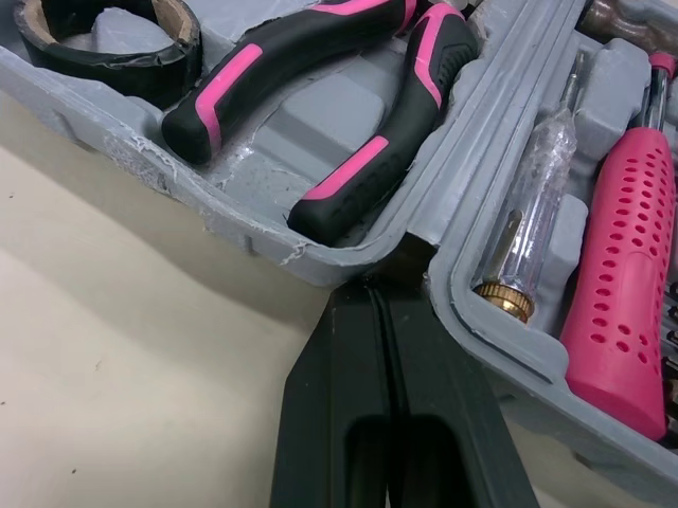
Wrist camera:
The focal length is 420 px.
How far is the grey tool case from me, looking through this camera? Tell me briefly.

About 112 mm from the camera.

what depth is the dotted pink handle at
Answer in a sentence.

The depth is 92 mm.

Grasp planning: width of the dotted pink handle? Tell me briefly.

About 21 mm, judging by the image.

